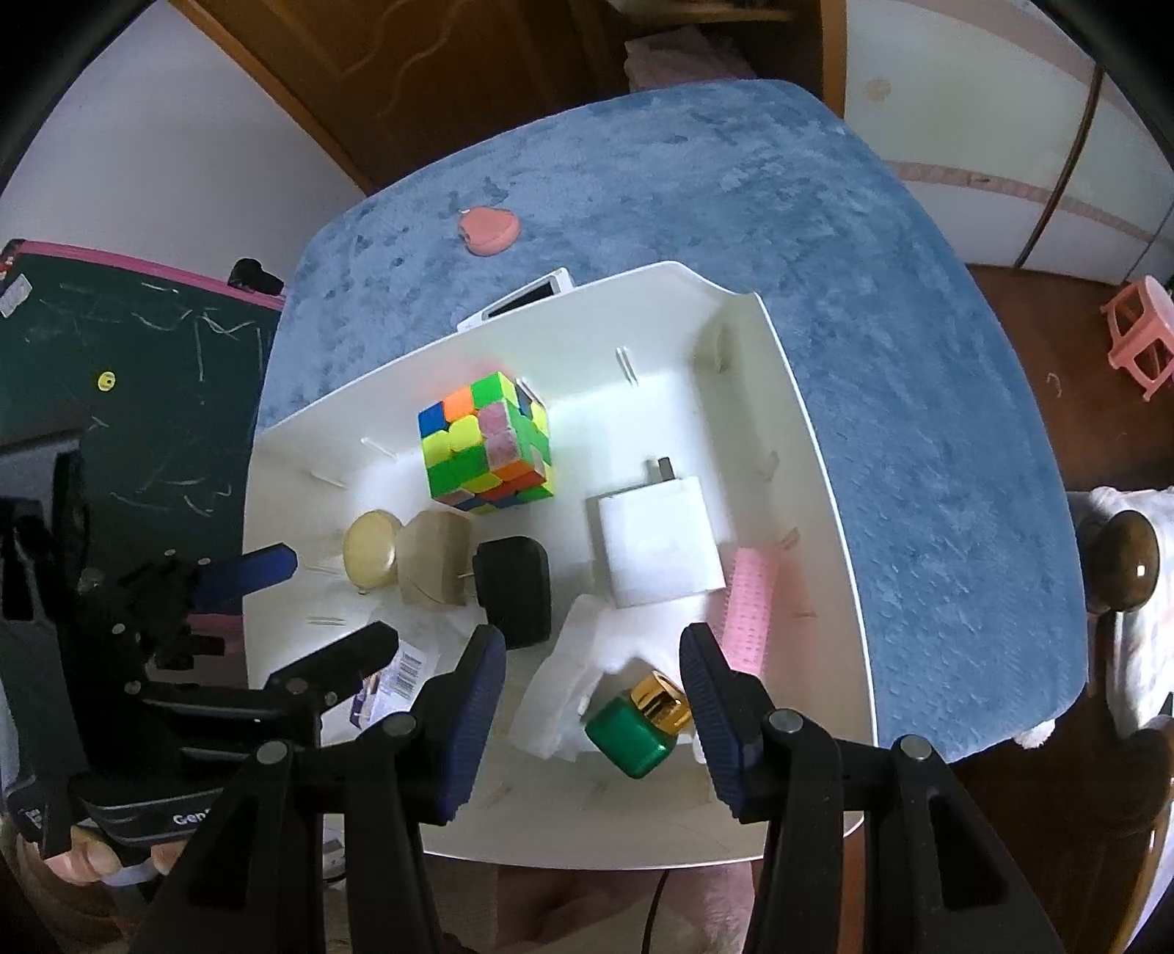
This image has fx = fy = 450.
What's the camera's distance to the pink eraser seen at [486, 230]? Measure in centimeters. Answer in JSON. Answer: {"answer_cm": 31.2}
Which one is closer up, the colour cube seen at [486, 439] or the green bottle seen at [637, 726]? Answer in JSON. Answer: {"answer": "green bottle"}
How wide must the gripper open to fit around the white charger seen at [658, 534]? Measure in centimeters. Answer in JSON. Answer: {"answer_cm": 5.0}
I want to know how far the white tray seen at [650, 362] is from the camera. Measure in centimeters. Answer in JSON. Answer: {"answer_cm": 24.5}
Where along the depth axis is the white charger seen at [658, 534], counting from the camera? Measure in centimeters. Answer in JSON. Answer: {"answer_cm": 20.7}
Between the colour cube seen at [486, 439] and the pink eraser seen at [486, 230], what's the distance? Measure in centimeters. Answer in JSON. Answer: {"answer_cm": 22.5}
